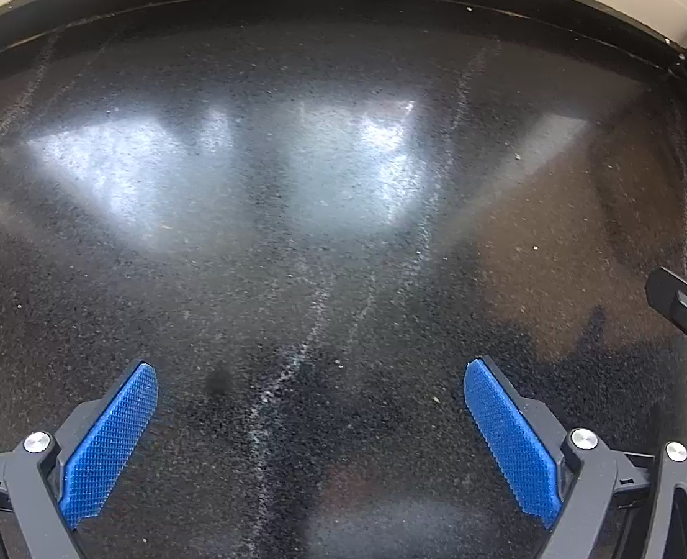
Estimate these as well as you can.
Compute the depth of the black speckled countertop at (x=281, y=236) in camera coordinates. A rough figure will do. 7 in.
So is the spot at pixel (x=78, y=245) further from the camera than 3 in, would you say? Yes.
Tell me the distance from the viewpoint to the spot at pixel (x=133, y=111). A rough figure will do. 7 in.
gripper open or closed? The gripper is open, with its fingers spread apart.
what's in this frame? A wrist-camera view of a glossy dark speckled surface with pale veins and window-like reflections, with blue-padded gripper fingers at the bottom edges.
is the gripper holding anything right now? No, nothing is held.
